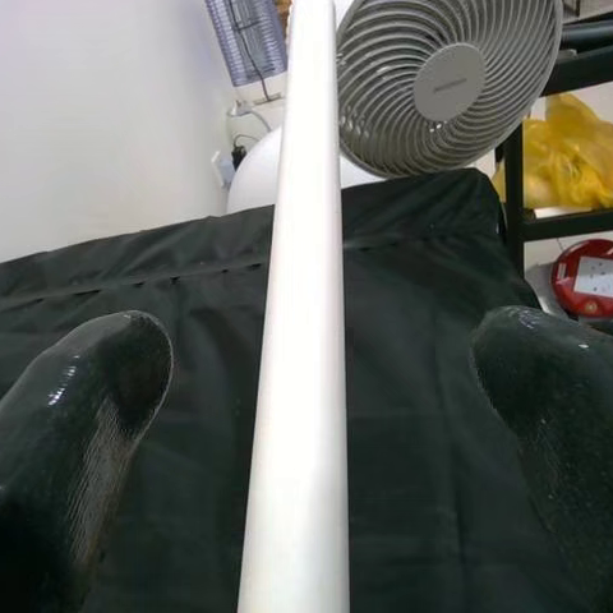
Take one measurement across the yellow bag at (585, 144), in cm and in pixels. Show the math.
True span ≈ 19.2 cm
Opposite edges: (585, 105), (585, 207)
Apparent span = 207 − 105 = 102 px
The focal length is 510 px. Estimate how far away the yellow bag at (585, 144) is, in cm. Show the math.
Distance = focal length × true span / apparent span = 510 × 19.2 / 102 = 96.0 cm
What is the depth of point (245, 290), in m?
0.439
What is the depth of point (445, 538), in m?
0.219
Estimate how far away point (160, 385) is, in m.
0.100
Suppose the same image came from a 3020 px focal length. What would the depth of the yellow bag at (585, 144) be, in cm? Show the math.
Distance = focal length × true span / apparent span = 3020 × 19.2 / 102 = 568.5 cm
